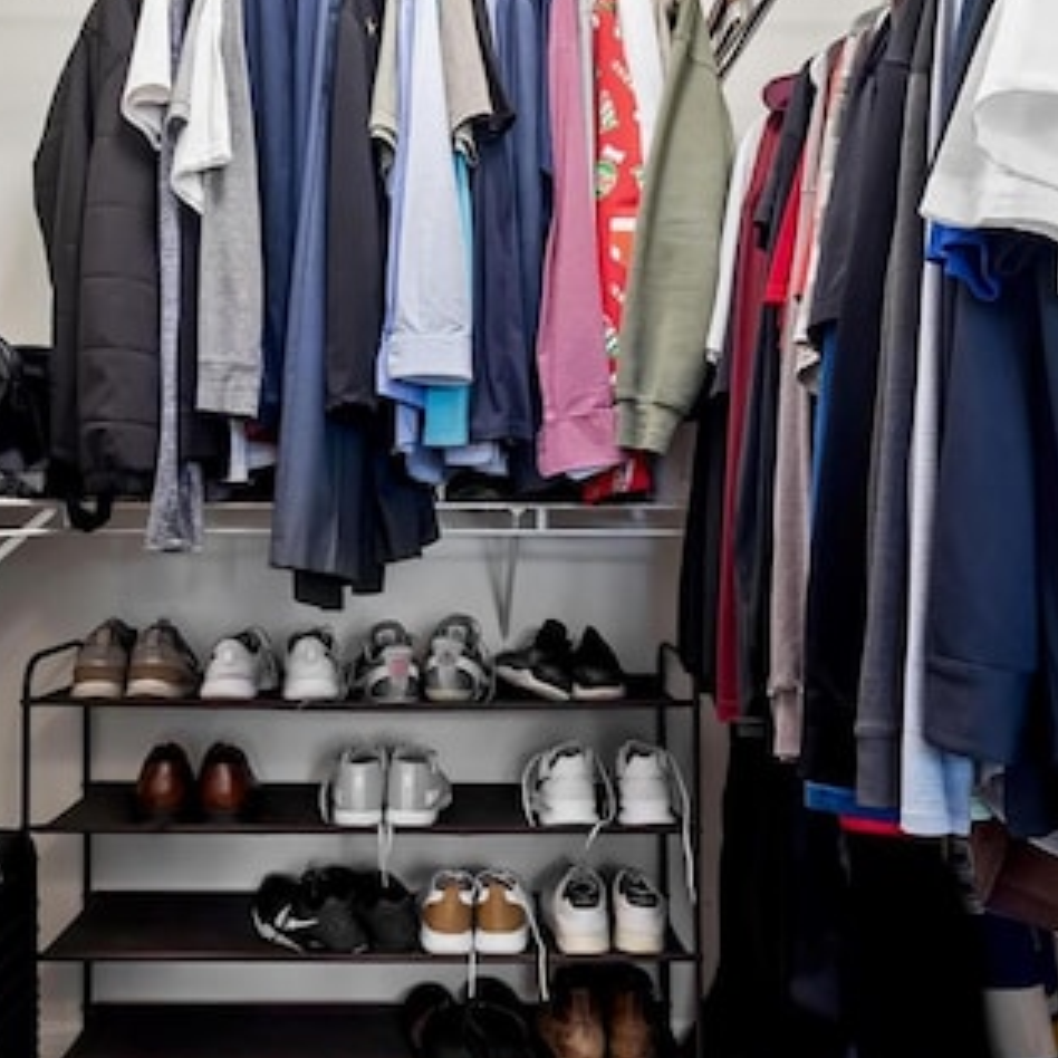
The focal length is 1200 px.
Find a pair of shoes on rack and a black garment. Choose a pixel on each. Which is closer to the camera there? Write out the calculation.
Pair of shoes on rack: at (336, 912), depth ≈ 184.5 cm
Black garment: at (895, 436), depth ≈ 106.7 cm
Depths: 106.7 < 184.5
Answer: black garment
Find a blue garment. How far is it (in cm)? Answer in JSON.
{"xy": [326, 450], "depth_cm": 154.6}
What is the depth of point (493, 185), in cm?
159.5
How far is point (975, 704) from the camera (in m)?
0.954
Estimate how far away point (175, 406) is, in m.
1.563
